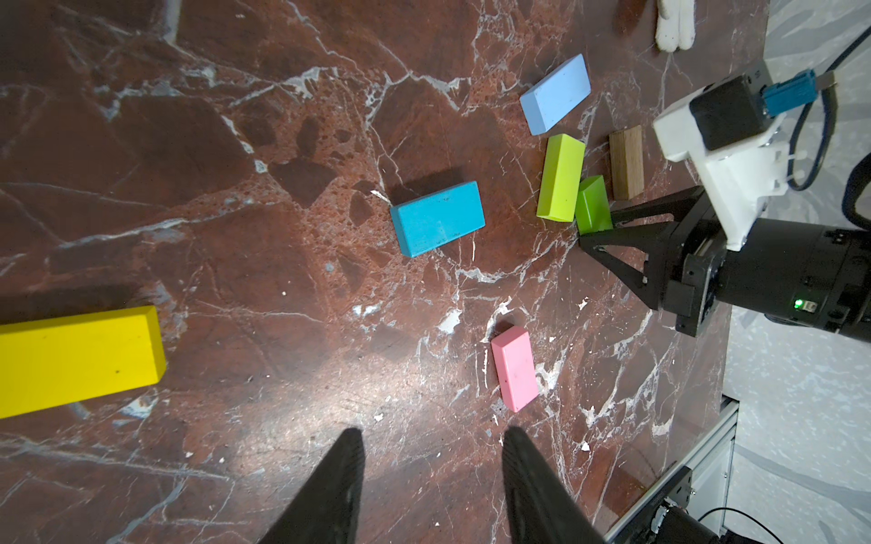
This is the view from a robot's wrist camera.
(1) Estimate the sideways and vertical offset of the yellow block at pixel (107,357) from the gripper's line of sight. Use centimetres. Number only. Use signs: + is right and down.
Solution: -13.2, -0.3
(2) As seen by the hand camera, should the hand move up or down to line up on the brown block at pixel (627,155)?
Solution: up
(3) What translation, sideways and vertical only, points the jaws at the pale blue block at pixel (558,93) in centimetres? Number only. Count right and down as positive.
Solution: 9.3, -9.6
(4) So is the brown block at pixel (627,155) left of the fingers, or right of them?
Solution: right
